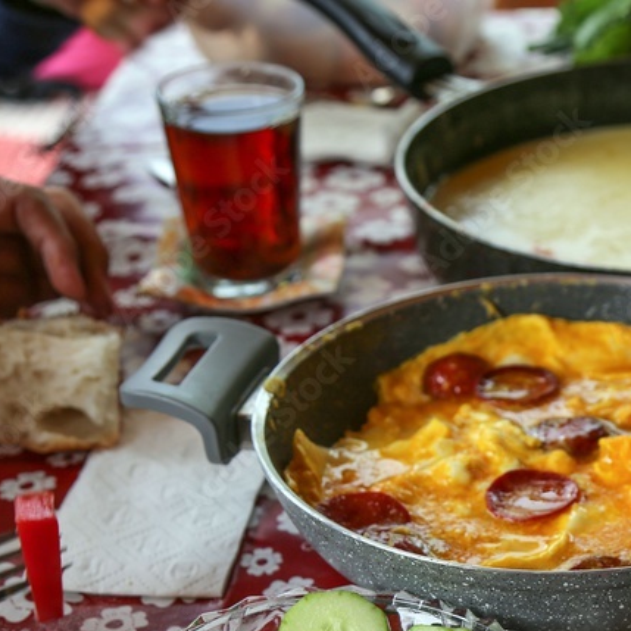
To pick up the white napkin seen at (156,514), how wide is it across?
Answer: Approx. 8.0 cm
Would a 8 cm slot accommodate the glass of tea widthwise? Write 1 for yes and 0 for no.
Answer: 1
Quick question, how long is the glass of tea?
Answer: Approx. 9.8 cm
